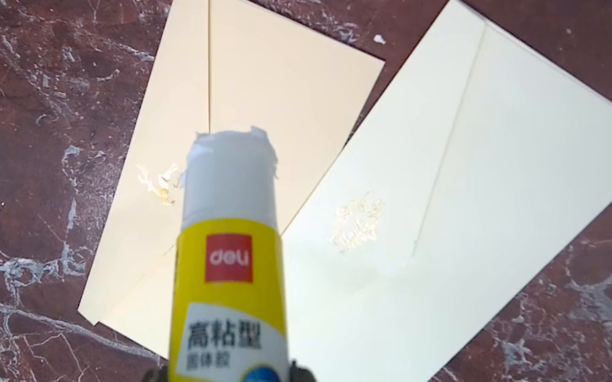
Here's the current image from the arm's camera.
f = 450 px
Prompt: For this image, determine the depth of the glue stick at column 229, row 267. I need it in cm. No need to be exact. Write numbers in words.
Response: nine centimetres

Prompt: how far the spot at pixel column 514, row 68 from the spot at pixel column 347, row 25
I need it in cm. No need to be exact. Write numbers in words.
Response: eight centimetres

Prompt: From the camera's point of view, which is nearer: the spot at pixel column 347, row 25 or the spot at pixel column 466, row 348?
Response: the spot at pixel column 347, row 25

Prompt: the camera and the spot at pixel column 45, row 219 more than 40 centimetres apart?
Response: no

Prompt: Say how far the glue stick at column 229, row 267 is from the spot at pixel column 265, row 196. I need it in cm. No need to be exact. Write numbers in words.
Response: two centimetres

